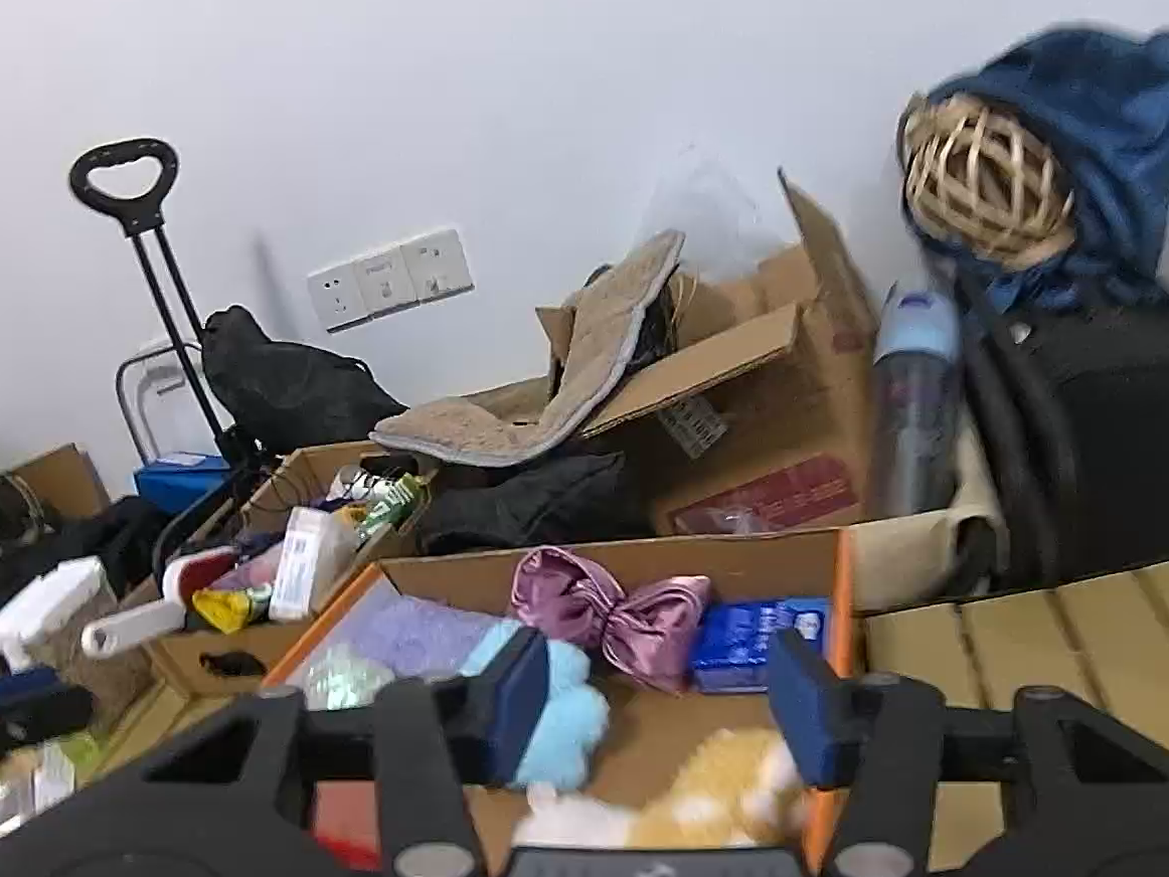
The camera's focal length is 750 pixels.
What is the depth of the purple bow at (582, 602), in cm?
40.9
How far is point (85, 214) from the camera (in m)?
0.967
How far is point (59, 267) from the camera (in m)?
1.016
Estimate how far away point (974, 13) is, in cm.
71.8
